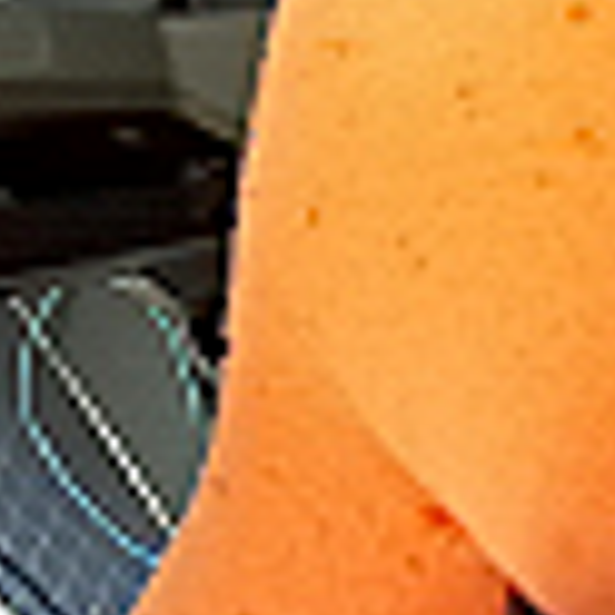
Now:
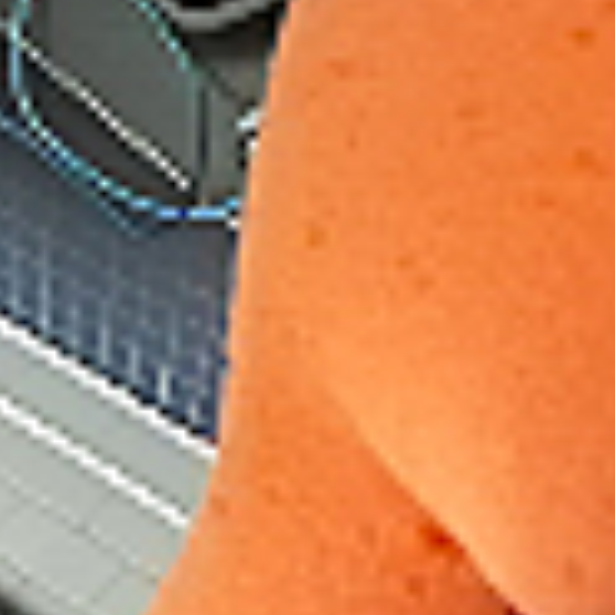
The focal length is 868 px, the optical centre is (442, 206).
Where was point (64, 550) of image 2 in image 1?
out of view
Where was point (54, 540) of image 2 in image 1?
out of view
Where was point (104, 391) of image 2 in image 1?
out of view
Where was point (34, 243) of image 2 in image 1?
out of view
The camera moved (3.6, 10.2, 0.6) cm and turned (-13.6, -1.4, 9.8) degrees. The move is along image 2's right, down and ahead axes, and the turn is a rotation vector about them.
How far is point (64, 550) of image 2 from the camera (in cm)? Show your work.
Match in image 1: out of view, so can't triangulate
Estimated depth ≈ 114.2 cm
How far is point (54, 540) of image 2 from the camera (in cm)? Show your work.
Match in image 1: out of view, so can't triangulate
Estimated depth ≈ 115.1 cm
